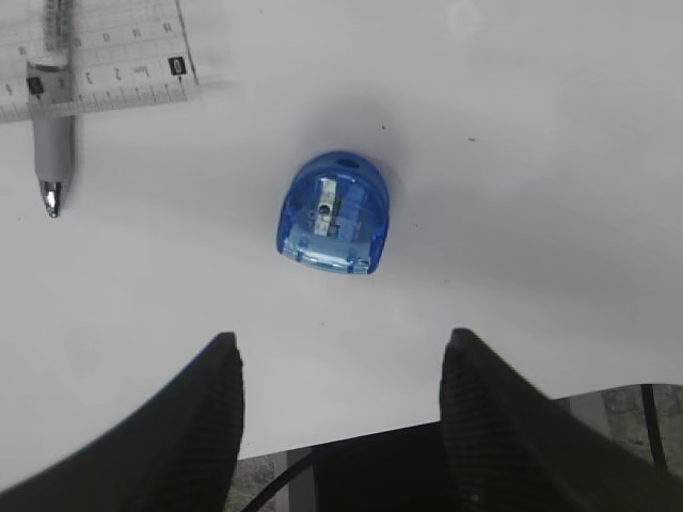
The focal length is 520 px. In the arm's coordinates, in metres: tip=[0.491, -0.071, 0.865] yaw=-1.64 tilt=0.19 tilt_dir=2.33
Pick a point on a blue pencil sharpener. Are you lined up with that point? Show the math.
Blue pencil sharpener: at (333, 228)
Spot straight below the gripper: (357, 224)
Error right in the image ≈ -0.008 m
Error up in the image ≈ -0.002 m
Image right, in the arm's axes = (cos(yaw), sin(yaw)) = (cos(-1.64), sin(-1.64)) = (-0.069, -0.998)
Image up, in the arm's axes = (-sin(yaw), cos(yaw)) = (0.998, -0.069)
Move = error right × image right + error up × image up = -0.008 × (-0.069, -0.998) + (-0.002) × (0.998, -0.069) = (-0.001, 0.008) m
Goal = tip + move = (0.491, -0.071) + (-0.001, 0.008) = (0.490, -0.063) m
Length of the move = √((-0.001)² + 0.008²) = 0.008 m
Lined up (within 0.02 m)? 0.008 < 0.02, so yes
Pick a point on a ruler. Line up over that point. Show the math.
Ruler: at (129, 47)
Spot straight below the gripper: (357, 224)
Error right in the image ≈ -0.070 m
Error up in the image ≈ 0.050 m
Image right, in the arm's axes = (cos(yaw), sin(yaw)) = (cos(-1.64), sin(-1.64)) = (-0.069, -0.998)
Image up, in the arm's axes = (-sin(yaw), cos(yaw)) = (0.998, -0.069)
Move = error right × image right + error up × image up = -0.070 × (-0.069, -0.998) + 0.050 × (0.998, -0.069) = (0.055, 0.066) m
Goal = tip + move = (0.491, -0.071) + (0.055, 0.066) = (0.546, -0.005) m
Length of the move = √(0.055² + 0.066²) = 0.086 m
Lined up already (within 0.02 m)? 0.086 ≥ 0.02, so no
